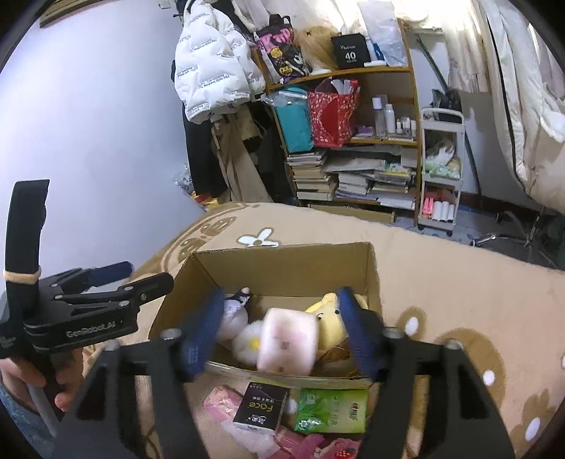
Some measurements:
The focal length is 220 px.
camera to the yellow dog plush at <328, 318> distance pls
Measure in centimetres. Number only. 23.5
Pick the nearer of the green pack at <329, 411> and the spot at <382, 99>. green pack at <329, 411>
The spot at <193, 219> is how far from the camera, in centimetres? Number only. 137.7
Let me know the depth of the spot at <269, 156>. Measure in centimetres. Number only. 121.3
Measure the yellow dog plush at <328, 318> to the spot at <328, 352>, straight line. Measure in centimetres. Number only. 4.2
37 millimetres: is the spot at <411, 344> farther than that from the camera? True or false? true
